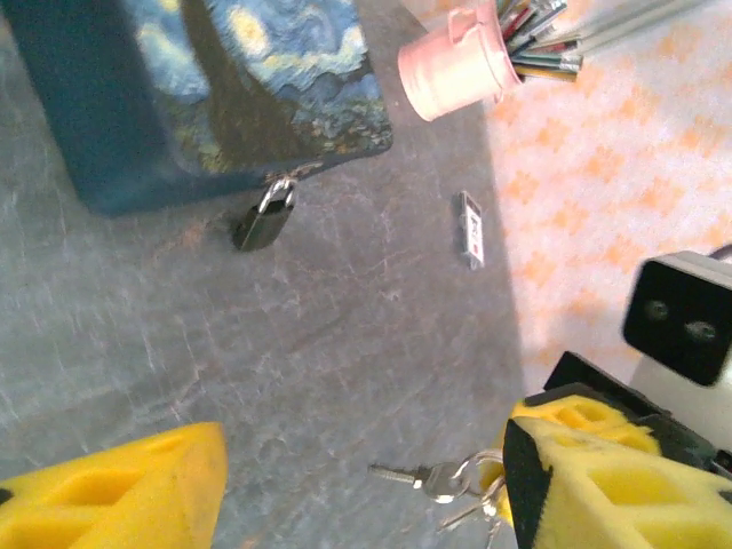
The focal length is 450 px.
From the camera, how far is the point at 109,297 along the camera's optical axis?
7.93 inches

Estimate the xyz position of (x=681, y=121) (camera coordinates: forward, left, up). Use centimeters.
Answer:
(63.4, -45.6, 21.9)

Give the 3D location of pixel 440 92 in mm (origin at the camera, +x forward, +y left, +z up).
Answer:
(498, -89, 204)

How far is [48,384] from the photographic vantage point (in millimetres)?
176

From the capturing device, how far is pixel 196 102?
16.7 centimetres

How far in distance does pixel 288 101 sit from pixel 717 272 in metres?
0.19

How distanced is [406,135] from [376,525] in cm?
37.5

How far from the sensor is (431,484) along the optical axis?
15.1cm

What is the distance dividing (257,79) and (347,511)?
271 millimetres

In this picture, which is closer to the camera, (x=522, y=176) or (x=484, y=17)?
(x=484, y=17)

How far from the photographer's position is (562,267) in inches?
28.07

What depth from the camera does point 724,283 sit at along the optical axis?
0.526 ft

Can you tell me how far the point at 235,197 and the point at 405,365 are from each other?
8.42 inches

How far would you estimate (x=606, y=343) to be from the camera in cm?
66.8

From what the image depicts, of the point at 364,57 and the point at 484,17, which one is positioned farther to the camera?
the point at 484,17

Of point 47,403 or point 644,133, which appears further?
point 644,133

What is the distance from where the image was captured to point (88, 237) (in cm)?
19.9

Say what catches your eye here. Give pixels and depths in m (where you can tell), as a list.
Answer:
- silver key (426, 476)
- tiny dark grey padlock (262, 224): 0.256 m
